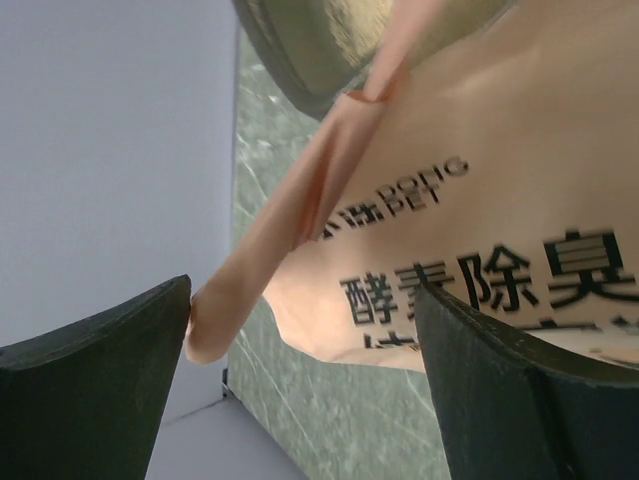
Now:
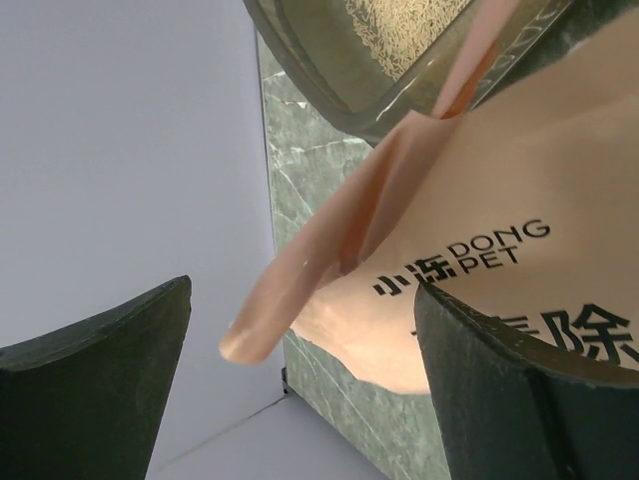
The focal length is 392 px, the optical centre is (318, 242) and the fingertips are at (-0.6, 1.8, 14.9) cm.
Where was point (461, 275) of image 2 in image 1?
[388, 218]
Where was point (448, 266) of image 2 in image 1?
[376, 209]
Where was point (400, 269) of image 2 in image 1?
[333, 216]
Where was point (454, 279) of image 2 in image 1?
[382, 222]
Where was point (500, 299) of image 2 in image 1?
[423, 244]
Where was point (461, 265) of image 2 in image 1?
[389, 208]
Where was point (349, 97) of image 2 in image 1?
[315, 85]
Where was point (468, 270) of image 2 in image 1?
[395, 213]
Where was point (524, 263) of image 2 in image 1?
[444, 203]
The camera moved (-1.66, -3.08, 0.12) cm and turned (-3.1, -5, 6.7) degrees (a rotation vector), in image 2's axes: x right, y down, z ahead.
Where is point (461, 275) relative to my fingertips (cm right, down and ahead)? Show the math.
Match in image 1: (388, 218)
Lens distortion: small
With the camera's turn undone = (388, 218) rotated by (3.1, 5, -6.7) degrees = (420, 186)
Shift in y = 186 − 275 = -89 px
Pixels from centre = 186 − 242 = -56 px
Depth = (focal length × move down − pixels from centre × move ahead) / shift = (392 × (-3.08) − (-56) × 0.12) / (-89) = (-1207.36 − (-6.72)) / (-89) = -1200.64 / (-89) = 13.5 cm
Right of the camera = (x − centre x) × depth / focal length = (461 − 318) × 13.5 / 392 = 4.9 cm
Down from the camera = (y − centre y) × depth / focal length = (275 − 242) × 13.5 / 392 = 1.1 cm
Offset = (right, down, depth) − fingertips = (4.9, 1.1, 13.5) − (-0.6, 1.8, 14.9) = (5.5, -0.7, -1.4) cm
Between the fingers? no
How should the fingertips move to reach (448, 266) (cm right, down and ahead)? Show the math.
Match in image 1: (376, 209)
Lens distortion: small
With the camera's turn undone = (376, 209) rotated by (3.1, 5, -6.7) degrees = (406, 178)
Shift in y = 178 − 266 = -88 px
Pixels from centre = 178 − 242 = -64 px
Depth = (focal length × move down − pixels from centre × move ahead) / shift = (392 × (-3.08) − (-64) × 0.12) / (-88) = (-1207.36 − (-7.68)) / (-88) = -1199.68 / (-88) = 13.6 cm
Right of the camera = (x − centre x) × depth / focal length = (448 − 318) × 13.6 / 392 = 4.5 cm
Down from the camera = (y − centre y) × depth / focal length = (266 − 242) × 13.6 / 392 = 0.8 cm
Offset = (right, down, depth) − fingertips = (4.5, 0.8, 13.6) − (-0.6, 1.8, 14.9) = (5.1, -1.0, -1.3) cm
Between the fingers? no
